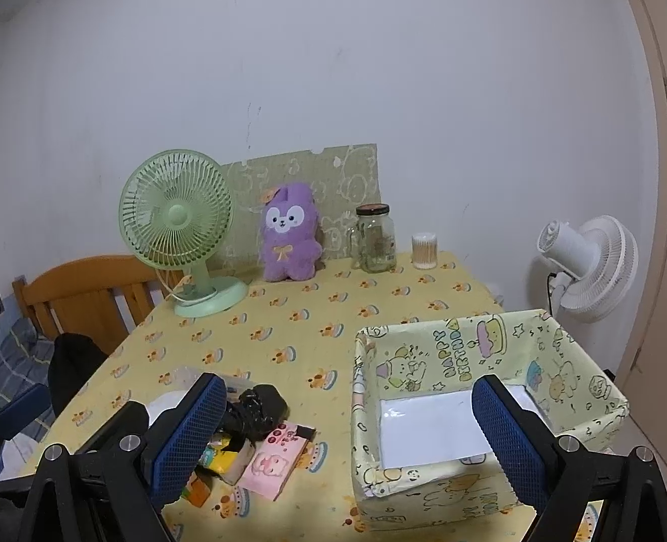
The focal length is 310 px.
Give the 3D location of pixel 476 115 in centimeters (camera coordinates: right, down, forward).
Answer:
(35.1, -39.8, 65.1)

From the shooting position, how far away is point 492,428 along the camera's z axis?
0.278 feet

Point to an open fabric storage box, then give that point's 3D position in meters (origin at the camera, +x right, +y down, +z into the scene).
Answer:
(452, 347), at (0.114, 0.072, 0.277)

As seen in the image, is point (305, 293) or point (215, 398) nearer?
point (215, 398)

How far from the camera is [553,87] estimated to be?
1.948 ft

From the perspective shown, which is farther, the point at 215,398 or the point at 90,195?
the point at 90,195

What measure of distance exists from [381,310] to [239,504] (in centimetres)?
37.7

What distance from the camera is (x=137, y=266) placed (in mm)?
777

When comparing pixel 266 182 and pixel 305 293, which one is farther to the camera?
pixel 266 182

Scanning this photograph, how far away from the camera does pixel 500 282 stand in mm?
801

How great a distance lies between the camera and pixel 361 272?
68.6cm

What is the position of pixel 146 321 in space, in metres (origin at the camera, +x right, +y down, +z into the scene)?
(-0.408, 0.102, 0.584)

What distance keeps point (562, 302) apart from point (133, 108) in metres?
1.262

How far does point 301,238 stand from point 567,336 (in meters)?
0.550

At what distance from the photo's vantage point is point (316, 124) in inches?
26.76

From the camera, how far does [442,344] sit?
0.907 feet

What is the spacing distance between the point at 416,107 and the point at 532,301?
66.5 centimetres

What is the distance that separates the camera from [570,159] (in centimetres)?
66.4
